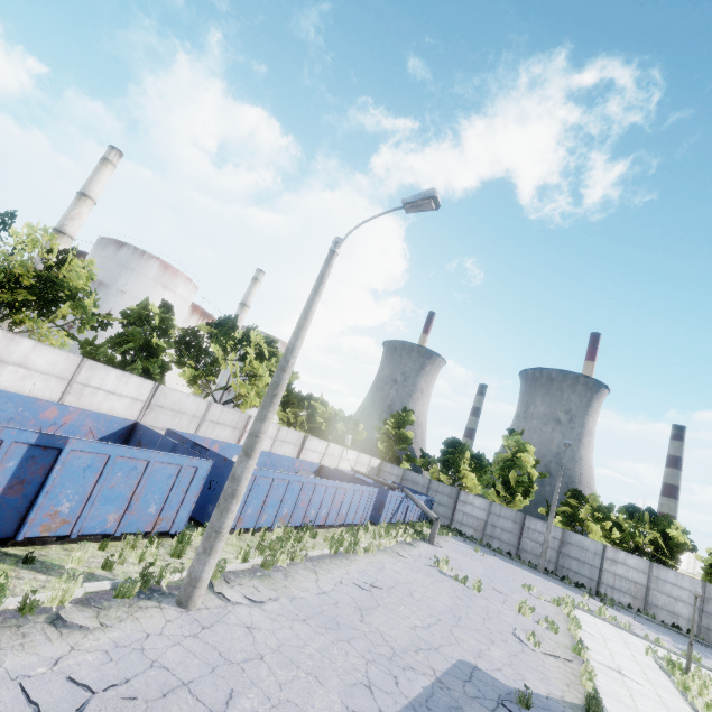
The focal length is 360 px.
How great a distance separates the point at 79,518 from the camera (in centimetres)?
791

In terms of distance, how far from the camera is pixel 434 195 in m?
8.33

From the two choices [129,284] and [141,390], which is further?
[129,284]

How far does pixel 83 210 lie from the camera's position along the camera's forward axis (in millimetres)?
38328

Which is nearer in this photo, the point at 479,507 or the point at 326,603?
the point at 326,603

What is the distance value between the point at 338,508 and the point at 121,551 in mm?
11022

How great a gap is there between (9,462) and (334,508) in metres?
13.2

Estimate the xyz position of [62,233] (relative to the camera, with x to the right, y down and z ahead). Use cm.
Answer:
(-3038, -1259, 3716)

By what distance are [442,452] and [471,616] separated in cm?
2656

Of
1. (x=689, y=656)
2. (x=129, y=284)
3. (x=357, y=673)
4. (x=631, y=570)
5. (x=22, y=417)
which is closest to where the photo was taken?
(x=357, y=673)

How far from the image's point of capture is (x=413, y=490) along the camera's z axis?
3330cm

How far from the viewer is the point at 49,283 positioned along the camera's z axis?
15923mm

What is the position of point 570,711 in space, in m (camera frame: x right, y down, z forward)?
(5.24, 8.71, 8.75)

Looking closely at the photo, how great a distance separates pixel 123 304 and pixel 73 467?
41804 mm

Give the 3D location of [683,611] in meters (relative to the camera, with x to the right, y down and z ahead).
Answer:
(22.96, 17.97, 25.09)

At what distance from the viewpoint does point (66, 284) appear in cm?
1439

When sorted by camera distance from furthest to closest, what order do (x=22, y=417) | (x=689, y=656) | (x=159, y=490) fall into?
(x=689, y=656)
(x=22, y=417)
(x=159, y=490)

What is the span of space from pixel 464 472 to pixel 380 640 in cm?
3339

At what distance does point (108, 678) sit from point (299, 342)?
21.1 ft

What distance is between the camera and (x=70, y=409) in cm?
1112

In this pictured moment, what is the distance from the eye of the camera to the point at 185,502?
33.4 ft

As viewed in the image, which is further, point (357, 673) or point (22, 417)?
point (22, 417)

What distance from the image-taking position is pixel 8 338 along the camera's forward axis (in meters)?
11.7
